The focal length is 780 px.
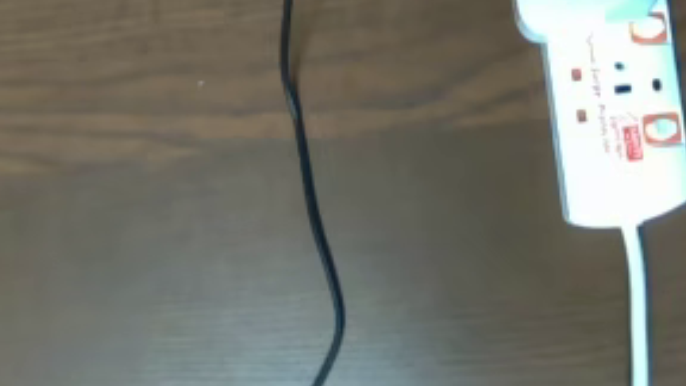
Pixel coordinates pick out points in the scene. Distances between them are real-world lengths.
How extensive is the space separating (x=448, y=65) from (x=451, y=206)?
81 mm

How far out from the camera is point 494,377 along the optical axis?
445mm

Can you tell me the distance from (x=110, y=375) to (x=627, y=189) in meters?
0.320

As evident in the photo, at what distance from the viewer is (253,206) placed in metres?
0.465

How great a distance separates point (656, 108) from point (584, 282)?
0.102 m

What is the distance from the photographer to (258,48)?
1.533 ft

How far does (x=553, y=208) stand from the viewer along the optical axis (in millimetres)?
443

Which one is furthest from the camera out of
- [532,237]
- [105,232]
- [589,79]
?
[105,232]

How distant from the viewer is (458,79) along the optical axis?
1.483 feet

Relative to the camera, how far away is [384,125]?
0.456 metres

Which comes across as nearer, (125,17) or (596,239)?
(596,239)

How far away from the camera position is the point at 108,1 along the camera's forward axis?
48.0cm

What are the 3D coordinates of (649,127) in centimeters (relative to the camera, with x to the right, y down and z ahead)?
(15.9, -3.4, 41.4)

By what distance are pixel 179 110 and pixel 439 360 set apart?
21.5 cm

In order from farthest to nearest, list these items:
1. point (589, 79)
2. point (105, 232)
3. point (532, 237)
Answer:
point (105, 232) > point (532, 237) > point (589, 79)

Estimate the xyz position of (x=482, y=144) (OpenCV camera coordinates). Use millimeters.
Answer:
(79, -28, 449)

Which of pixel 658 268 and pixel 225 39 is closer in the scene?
pixel 658 268

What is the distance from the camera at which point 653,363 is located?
43.4 centimetres

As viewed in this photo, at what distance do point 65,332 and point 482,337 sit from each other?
0.840 ft

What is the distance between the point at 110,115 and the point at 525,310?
27.6cm

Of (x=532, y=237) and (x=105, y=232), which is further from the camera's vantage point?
(x=105, y=232)

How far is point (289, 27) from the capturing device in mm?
464

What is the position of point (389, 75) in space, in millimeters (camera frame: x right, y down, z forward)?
(27, -69, 457)
